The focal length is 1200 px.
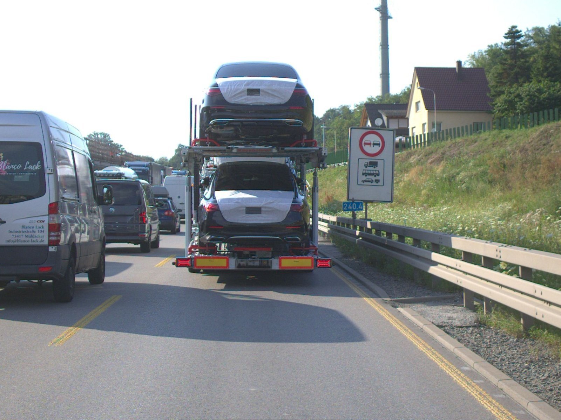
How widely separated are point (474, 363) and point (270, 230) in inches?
341

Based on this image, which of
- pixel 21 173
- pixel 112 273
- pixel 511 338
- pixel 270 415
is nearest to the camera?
pixel 270 415

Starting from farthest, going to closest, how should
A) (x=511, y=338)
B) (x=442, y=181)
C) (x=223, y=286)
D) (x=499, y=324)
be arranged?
(x=442, y=181)
(x=223, y=286)
(x=499, y=324)
(x=511, y=338)

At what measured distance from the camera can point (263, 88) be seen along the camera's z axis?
18.8m

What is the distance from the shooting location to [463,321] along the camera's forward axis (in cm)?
1389

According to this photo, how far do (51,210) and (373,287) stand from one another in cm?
637

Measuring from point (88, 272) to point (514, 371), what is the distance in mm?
8702

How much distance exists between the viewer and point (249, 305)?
54.3 ft

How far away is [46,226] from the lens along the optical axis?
49.9ft

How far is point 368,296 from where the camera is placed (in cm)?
1802

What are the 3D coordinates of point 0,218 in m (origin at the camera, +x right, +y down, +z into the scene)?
(-3.52, 0.11, 15.04)

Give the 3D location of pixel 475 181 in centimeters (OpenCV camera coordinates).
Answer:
(1171, -172, 7220)

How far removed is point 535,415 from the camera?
835cm

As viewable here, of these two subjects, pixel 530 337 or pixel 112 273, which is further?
pixel 112 273

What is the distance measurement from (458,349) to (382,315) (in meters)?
3.44

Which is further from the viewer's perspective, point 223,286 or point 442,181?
point 442,181

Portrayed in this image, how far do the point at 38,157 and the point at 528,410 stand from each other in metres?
8.52

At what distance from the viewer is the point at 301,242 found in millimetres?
18962

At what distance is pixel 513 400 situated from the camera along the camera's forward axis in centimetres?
888

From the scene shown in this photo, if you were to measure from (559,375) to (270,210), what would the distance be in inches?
371

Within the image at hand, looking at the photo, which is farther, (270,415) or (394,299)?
(394,299)

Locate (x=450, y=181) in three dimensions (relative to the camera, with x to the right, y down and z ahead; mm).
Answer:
(10510, -1762, 74516)

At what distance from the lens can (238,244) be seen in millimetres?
21379
